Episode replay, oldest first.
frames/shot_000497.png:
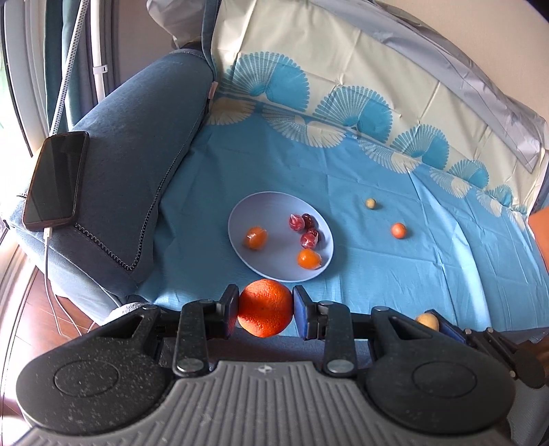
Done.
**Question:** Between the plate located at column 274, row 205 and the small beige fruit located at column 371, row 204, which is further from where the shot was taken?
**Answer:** Looks like the small beige fruit.

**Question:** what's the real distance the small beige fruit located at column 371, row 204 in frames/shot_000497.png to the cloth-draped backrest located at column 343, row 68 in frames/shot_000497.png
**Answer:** approx 40.9 cm

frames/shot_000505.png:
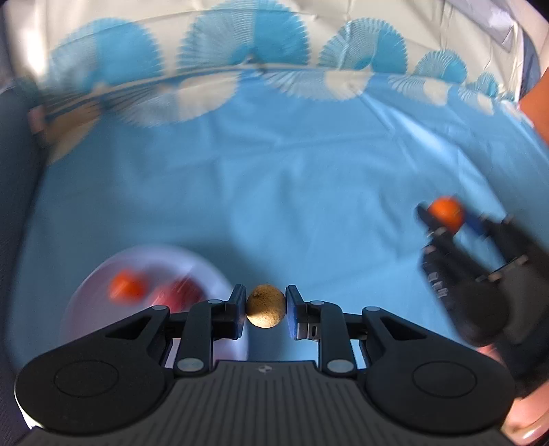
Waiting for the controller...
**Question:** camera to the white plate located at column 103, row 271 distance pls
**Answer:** 23.1 cm.

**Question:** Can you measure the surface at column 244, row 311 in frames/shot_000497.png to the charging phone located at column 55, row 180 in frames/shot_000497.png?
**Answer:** It comes to 28.5 cm.

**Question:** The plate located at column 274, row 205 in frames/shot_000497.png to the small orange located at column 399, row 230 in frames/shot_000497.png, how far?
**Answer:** Roughly 29.9 cm.

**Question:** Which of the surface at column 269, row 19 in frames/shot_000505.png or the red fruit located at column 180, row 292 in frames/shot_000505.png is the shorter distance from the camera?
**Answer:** The nearer one is the red fruit located at column 180, row 292 in frames/shot_000505.png.

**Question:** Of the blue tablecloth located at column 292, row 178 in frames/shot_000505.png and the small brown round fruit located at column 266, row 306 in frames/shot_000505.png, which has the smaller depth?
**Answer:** The small brown round fruit is closer to the camera.

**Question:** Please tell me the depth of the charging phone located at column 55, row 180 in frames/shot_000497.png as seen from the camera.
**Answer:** Somewhere near 22.9 cm.

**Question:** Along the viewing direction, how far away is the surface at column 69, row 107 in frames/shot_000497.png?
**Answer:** 59.5 cm from the camera.

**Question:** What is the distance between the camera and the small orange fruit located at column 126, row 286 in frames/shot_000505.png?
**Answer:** 22.1 cm.

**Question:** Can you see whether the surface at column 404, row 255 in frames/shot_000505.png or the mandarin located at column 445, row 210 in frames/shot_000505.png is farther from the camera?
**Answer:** The surface at column 404, row 255 in frames/shot_000505.png, it's more distant.

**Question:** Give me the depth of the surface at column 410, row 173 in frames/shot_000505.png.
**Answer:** About 35.4 cm from the camera.

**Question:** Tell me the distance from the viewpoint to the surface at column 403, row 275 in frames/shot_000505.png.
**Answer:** Roughly 27.1 cm.

